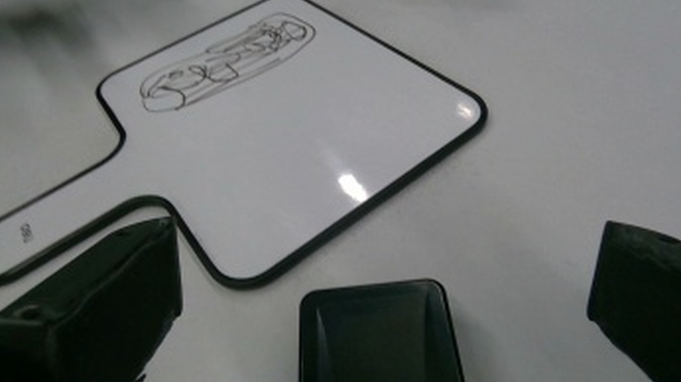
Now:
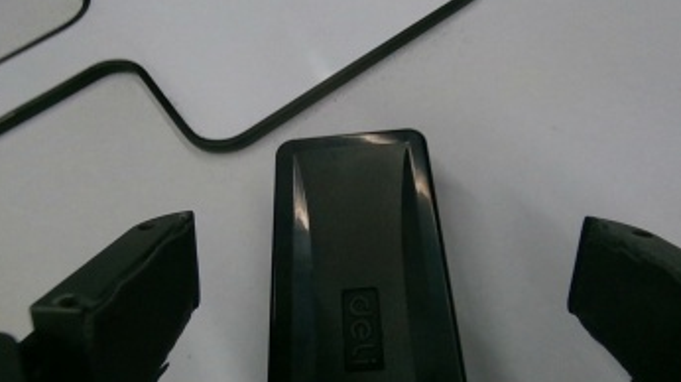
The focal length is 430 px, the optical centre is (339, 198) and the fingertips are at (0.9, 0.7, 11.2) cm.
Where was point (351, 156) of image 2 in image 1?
[372, 306]
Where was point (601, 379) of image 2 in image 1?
out of view
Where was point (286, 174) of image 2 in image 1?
[310, 324]
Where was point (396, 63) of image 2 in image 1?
[410, 197]
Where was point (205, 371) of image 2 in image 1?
out of view
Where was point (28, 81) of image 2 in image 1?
[64, 217]
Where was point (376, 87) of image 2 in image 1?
[392, 221]
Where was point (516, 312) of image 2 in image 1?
out of view
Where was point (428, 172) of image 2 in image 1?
[447, 315]
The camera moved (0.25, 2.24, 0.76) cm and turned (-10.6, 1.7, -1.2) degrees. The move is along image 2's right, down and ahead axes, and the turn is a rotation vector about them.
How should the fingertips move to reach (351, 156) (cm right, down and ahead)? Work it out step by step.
Match in image 1: (372, 306)
Lens distortion: small
Without the rotation = (372, 306) rotated by (10.6, -1.7, 1.2) degrees = (357, 225)
Parallax in y = 225 − 156 = 69 px
Pixels from centre = 225 − 198 = 27 px
Depth = (focal length × move down − pixels from centre × move ahead) ÷ parallax = (430 × 2.24 − 27 × 0.76) ÷ 69 = (963.2 − 20.52) ÷ 69 = 942.68 ÷ 69 = 13.7 cm
Right of the camera = (x − centre x) × depth ÷ focal length = (351 − 339) × 13.7 ÷ 430 = 0.4 cm
Down from the camera = (y − centre y) × depth ÷ focal length = (156 − 198) × 13.7 ÷ 430 = -1.3 cm
Offset = (right, down, depth) − fingertips = (0.4, -1.3, 13.7) − (0.9, 0.7, 11.2) = (-0.5, -2.0, 2.5) cm
Between the fingers? no
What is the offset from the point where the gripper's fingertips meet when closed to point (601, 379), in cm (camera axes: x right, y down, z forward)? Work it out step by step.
Match in image 1: out of view, so can't triangulate
Estimated depth ≈ 12.2 cm
Right of the camera = (x − centre x) × depth ÷ focal length = (601 − 339) × 12.2 ÷ 430 = 7.4 cm
Down from the camera = (y − centre y) × depth ÷ focal length = (379 − 198) × 12.2 ÷ 430 = 5.1 cm
Offset = (right, down, depth) − fingertips = (7.4, 5.1, 12.2) − (0.9, 0.7, 11.2) = (6.5, 4.4, 1.0) cm
Between the fingers? no
